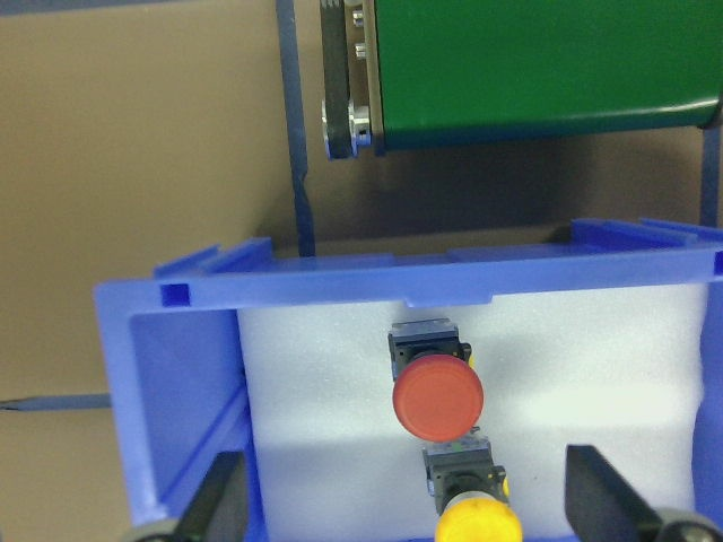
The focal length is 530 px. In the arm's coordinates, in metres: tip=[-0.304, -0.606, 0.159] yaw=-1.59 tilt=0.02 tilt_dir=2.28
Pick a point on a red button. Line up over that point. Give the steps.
Red button: pixel (437, 390)
Going straight down, the gripper lands at: (393, 380)
Gap right in the picture ≈ 0.019 m
Gap up in the picture ≈ -0.003 m
Picture right, in the arm's axes = (cos(yaw), sin(yaw)) = (cos(-1.59), sin(-1.59)) = (-0.019, -1.000)
Picture up, in the arm's axes = (-sin(yaw), cos(yaw)) = (1.000, -0.019)
Move = gap right × picture right + gap up × picture up = 0.019 × (-0.019, -1.000) + (-0.003) × (1.000, -0.019) = (-0.003, -0.019) m
Target = tip + move = (-0.304, -0.606) + (-0.003, -0.019) = (-0.307, -0.625) m
Length of the move = √((-0.003)² + (-0.019)²) = 0.019 m
Lined up to begin with (within 0.02 m)? 0.019 < 0.02, so yes
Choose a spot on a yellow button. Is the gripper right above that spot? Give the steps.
Yellow button: pixel (476, 519)
Going straight down, the gripper lands at: (393, 380)
Gap right in the picture ≈ 0.034 m
Gap up in the picture ≈ -0.060 m
Picture right, in the arm's axes = (cos(yaw), sin(yaw)) = (cos(-1.59), sin(-1.59)) = (-0.019, -1.000)
Picture up, in the arm's axes = (-sin(yaw), cos(yaw)) = (1.000, -0.019)
Move = gap right × picture right + gap up × picture up = 0.034 × (-0.019, -1.000) + (-0.060) × (1.000, -0.019) = (-0.061, -0.033) m
Target = tip + move = (-0.304, -0.606) + (-0.061, -0.033) = (-0.365, -0.639) m
Length of the move = √((-0.061)² + (-0.033)²) = 0.069 m
Lined up (within 0.02 m)? 0.069 ≥ 0.02, so no
